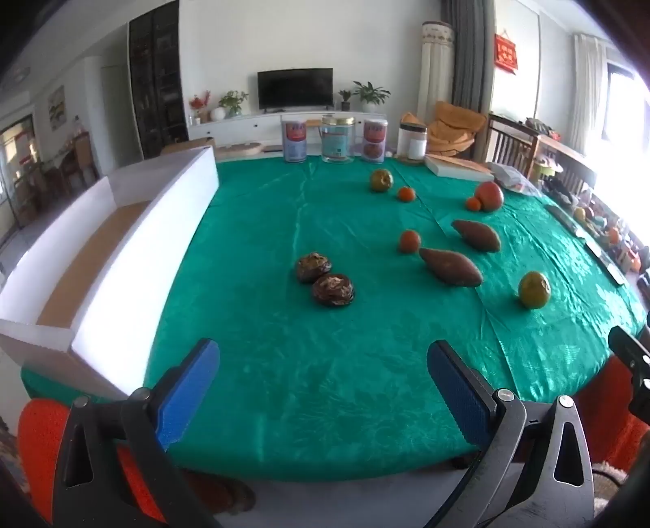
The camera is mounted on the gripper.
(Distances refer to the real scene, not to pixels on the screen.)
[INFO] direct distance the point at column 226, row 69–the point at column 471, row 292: 3277 mm.
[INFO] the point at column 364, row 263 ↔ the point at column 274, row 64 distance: 3025 mm.
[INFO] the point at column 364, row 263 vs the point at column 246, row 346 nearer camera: The point at column 246, row 346.
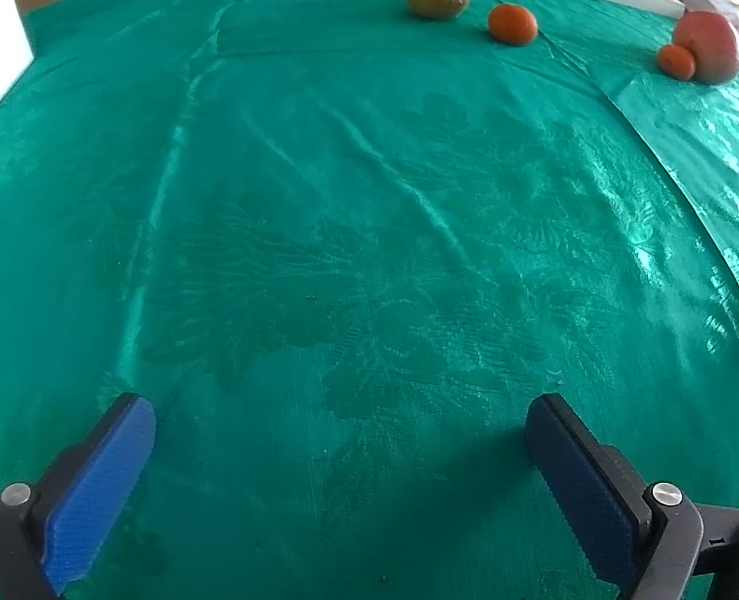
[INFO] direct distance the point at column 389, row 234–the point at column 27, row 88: 285 mm.
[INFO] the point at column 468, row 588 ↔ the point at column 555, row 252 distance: 114 mm.
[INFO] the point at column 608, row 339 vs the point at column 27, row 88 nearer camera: The point at column 608, row 339.
